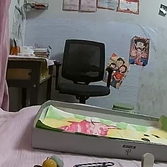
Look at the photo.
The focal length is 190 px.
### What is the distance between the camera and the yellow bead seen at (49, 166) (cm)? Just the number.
21.9

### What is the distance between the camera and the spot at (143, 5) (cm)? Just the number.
229.9

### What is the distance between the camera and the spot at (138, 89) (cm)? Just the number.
239.3

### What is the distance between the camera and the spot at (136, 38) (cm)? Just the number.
233.2

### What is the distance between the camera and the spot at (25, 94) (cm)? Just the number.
225.7

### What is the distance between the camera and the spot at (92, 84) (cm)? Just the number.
220.1

